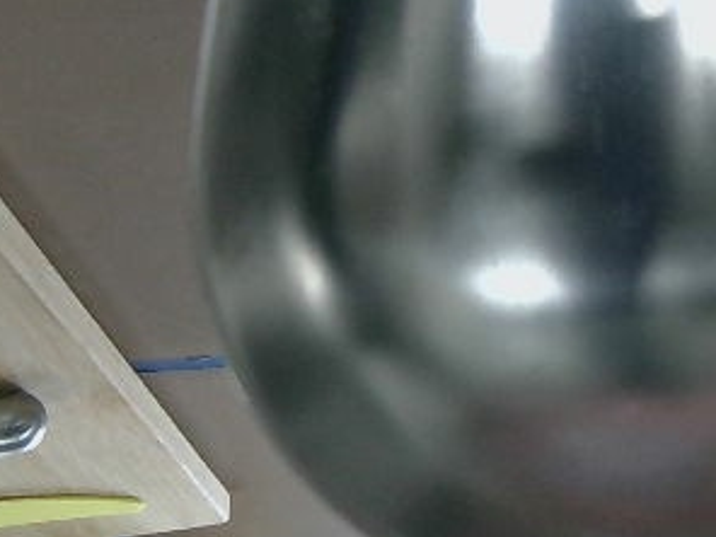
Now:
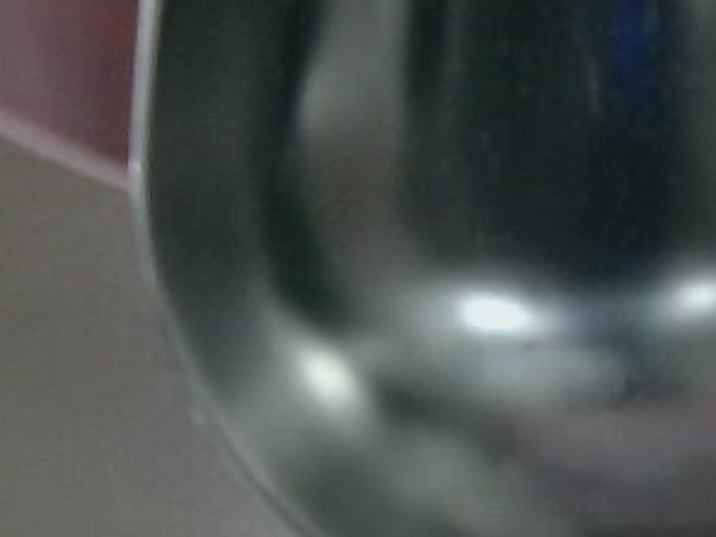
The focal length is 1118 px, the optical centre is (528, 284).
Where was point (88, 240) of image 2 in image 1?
out of view
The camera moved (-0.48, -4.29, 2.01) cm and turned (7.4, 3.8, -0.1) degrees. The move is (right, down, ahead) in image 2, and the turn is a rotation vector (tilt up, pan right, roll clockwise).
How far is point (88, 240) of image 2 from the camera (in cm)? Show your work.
In image 1: out of view, so can't triangulate
Estimated depth ≈ 27.0 cm
